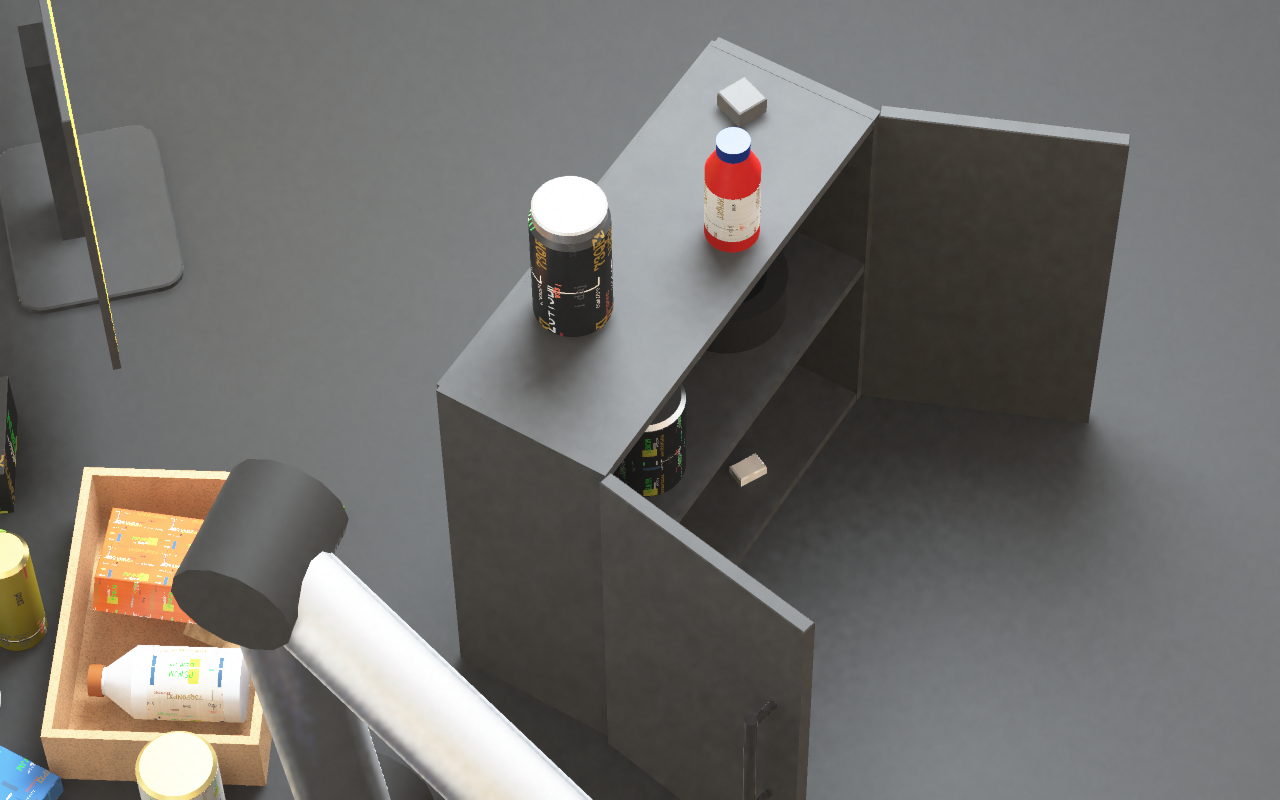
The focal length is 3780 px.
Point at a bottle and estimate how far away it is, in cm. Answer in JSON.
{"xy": [176, 683], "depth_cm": 349.6}
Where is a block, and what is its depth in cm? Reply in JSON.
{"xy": [748, 469], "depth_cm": 368.1}
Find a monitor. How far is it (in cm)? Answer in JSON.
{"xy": [54, 210], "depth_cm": 389.7}
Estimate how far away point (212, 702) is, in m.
3.498
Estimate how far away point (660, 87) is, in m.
3.999
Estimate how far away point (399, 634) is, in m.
2.968
